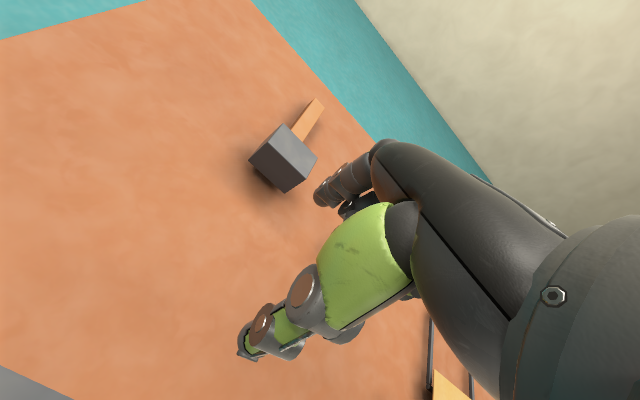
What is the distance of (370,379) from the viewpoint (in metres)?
0.458

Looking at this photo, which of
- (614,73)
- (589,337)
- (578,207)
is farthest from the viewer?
(578,207)

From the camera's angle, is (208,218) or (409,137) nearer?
(208,218)

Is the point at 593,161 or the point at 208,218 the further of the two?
the point at 593,161

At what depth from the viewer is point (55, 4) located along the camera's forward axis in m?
1.244

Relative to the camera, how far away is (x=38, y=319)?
246 millimetres

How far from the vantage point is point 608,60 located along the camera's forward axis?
346.6 cm

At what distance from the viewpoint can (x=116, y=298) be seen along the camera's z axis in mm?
286

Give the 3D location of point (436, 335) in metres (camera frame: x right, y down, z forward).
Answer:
(0.243, 0.283, 0.622)

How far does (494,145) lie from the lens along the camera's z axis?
4526mm

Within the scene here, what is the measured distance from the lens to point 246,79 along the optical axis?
532 mm

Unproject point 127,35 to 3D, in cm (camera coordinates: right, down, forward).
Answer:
(-26.1, -22.3, 40.5)

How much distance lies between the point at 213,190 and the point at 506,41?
4477 mm

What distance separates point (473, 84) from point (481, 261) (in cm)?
477.1

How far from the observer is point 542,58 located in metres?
3.643

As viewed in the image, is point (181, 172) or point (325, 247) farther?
point (181, 172)

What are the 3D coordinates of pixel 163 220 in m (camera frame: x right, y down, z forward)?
(-0.180, 0.024, 0.343)

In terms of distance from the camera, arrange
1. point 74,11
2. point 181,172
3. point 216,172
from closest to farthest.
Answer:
point 181,172
point 216,172
point 74,11

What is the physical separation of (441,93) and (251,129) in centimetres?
443.3

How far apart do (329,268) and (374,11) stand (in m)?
4.547

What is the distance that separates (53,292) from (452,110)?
15.946 ft

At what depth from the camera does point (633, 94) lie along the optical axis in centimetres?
360.3

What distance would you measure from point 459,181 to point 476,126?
501.7cm
